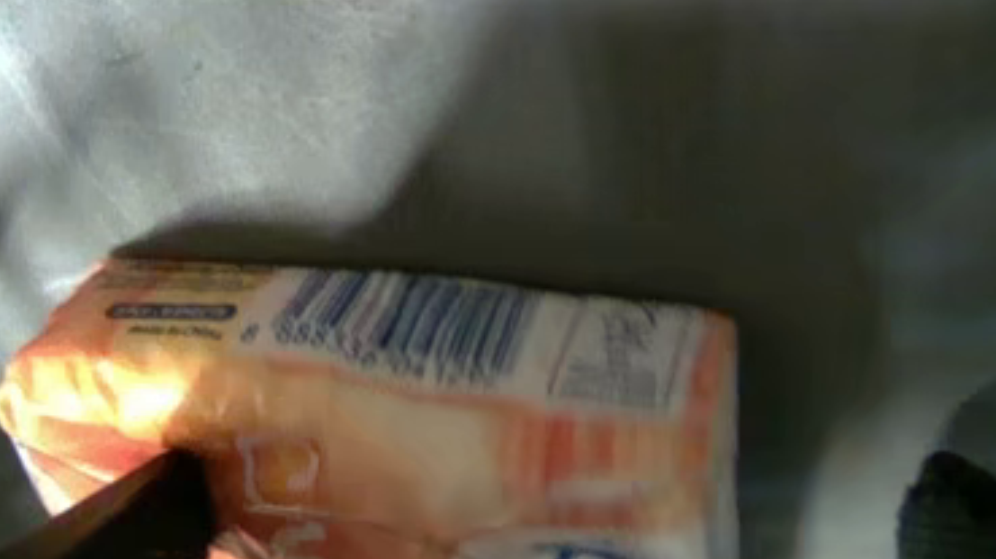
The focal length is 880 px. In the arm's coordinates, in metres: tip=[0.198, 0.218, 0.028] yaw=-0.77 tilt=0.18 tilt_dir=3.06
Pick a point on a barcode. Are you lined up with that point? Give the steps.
Barcode: pixel (427, 328)
Spot straight below the gripper: (542, 500)
Gap right in the image ≈ -0.012 m
Gap up in the image ≈ 0.021 m
Image right, in the arm's axes = (cos(yaw), sin(yaw)) = (cos(-0.77), sin(-0.77)) = (0.718, -0.696)
Image up, in the arm's axes = (-sin(yaw), cos(yaw)) = (0.696, 0.718)
Move = gap right × image right + gap up × image up = -0.012 × (0.718, -0.696) + 0.021 × (0.696, 0.718) = (0.006, 0.023) m
New position = tip + move = (0.198, 0.218) + (0.006, 0.023) = (0.204, 0.241) m
Distance to move = √(0.006² + 0.023²) = 0.024 m
Lined up (within 0.02 m)? 0.024 ≥ 0.02, so no
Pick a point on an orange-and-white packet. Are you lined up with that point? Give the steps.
Orange-and-white packet: pixel (457, 433)
Spot straight below the gripper: (542, 500)
Gap right in the image ≈ -0.007 m
Gap up in the image ≈ 0.020 m
Image right, in the arm's axes = (cos(yaw), sin(yaw)) = (cos(-0.77), sin(-0.77)) = (0.718, -0.696)
Image up, in the arm's axes = (-sin(yaw), cos(yaw)) = (0.696, 0.718)
Move = gap right × image right + gap up × image up = -0.007 × (0.718, -0.696) + 0.020 × (0.696, 0.718) = (0.009, 0.019) m
New position = tip + move = (0.198, 0.218) + (0.009, 0.019) = (0.207, 0.237) m
Distance to move = √(0.009² + 0.019²) = 0.021 m
Lined up (within 0.02 m)? 0.021 ≥ 0.02, so no
